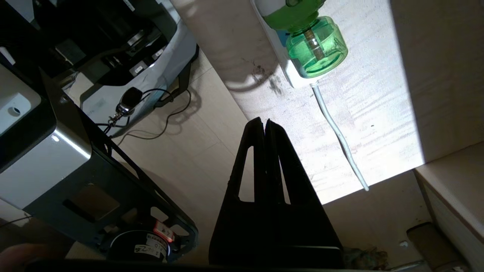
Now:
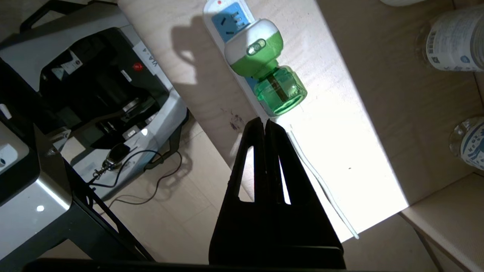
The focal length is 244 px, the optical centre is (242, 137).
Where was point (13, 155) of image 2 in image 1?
[26, 104]
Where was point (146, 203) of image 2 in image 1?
[157, 138]
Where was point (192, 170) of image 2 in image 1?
[201, 108]
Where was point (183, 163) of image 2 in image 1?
[193, 100]
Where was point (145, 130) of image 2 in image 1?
[153, 67]
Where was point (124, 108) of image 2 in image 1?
[129, 42]
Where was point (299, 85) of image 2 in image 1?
[338, 40]
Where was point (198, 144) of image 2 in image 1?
[207, 81]
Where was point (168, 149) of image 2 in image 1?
[177, 86]
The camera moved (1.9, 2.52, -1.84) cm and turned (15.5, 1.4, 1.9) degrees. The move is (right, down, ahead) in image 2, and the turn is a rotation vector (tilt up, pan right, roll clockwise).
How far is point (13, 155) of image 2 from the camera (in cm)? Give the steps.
Match in image 1: (26, 104)
Lens distortion: small
Without the rotation = (26, 104) rotated by (-15.5, -1.4, -1.9) degrees = (14, 178)
Disparity in y = 178 - 155 = 23 px
Pixels from centre = 178 - 137 = 41 px
Depth = (focal length · move down - pixels from centre · move ahead) / disparity = (244 · 2.52 - 41 · (-1.84)) / 23 = (614.88 - (-75.44)) / 23 = 690.32 / 23 = 30.0 cm
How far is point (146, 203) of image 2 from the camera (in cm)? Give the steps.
Match in image 1: (157, 138)
Lens distortion: small
Without the rotation = (157, 138) rotated by (-15.5, -1.4, -1.9) degrees = (148, 209)
Disparity in y = 209 - 203 = 6 px, too small to triangulate
Depth ≈ 131.3 cm
